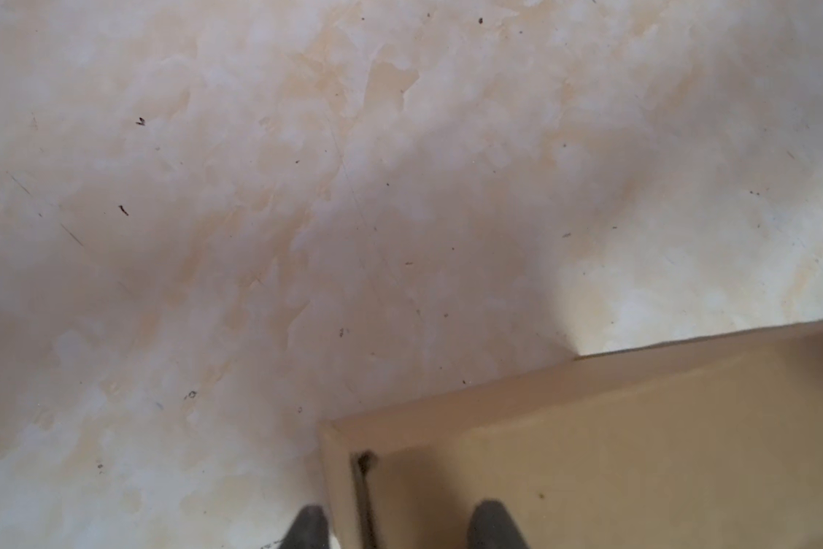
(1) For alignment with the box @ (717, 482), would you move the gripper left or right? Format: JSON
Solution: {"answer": "right"}
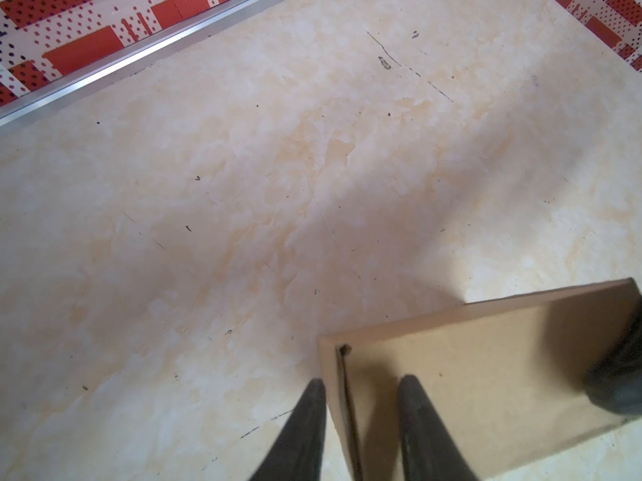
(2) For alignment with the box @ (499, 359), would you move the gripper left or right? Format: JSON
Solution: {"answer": "right"}
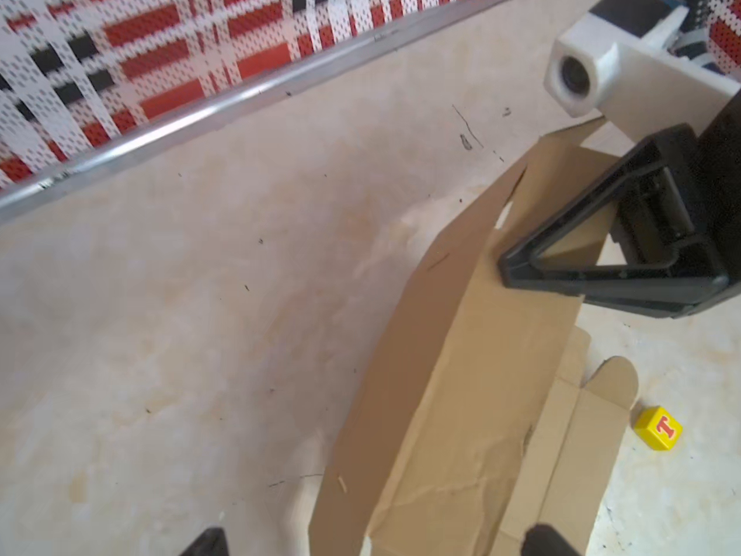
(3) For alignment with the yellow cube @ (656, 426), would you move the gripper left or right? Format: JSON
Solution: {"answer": "right"}
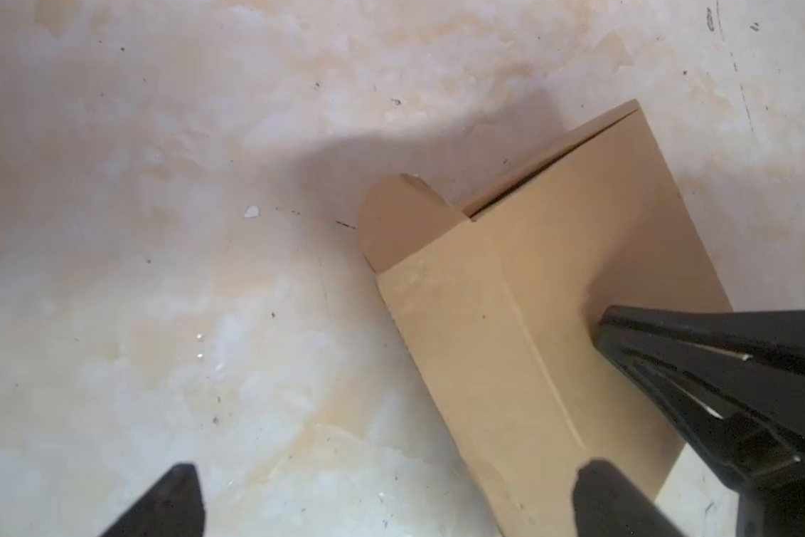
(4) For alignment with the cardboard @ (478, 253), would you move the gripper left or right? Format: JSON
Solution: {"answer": "right"}
